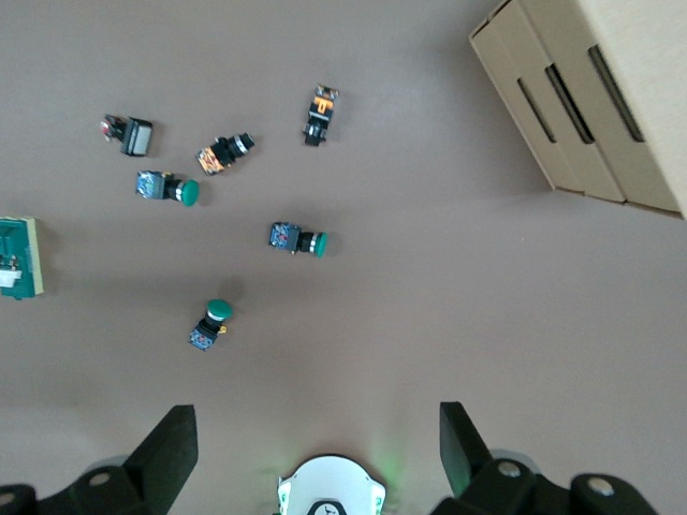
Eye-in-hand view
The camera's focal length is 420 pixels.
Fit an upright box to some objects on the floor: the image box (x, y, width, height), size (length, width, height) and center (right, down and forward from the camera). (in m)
- small toy robot: [303, 85, 36, 61], [0.076, 0.030, 0.036], [-0.031, -0.188, 0.556] m
- small toy robot: [100, 115, 52, 42], [0.070, 0.047, 0.032], [-0.301, -0.169, 0.574] m
- small toy robot: [196, 133, 58, 43], [0.078, 0.037, 0.026], [-0.161, -0.147, 0.577] m
- small toy robot: [136, 171, 64, 36], [0.082, 0.038, 0.030], [-0.247, -0.101, 0.591] m
- small toy robot: [269, 222, 58, 36], [0.081, 0.038, 0.027], [-0.064, -0.028, 0.604] m
- small toy robot: [189, 299, 44, 52], [0.081, 0.040, 0.031], [-0.202, 0.103, 0.643] m

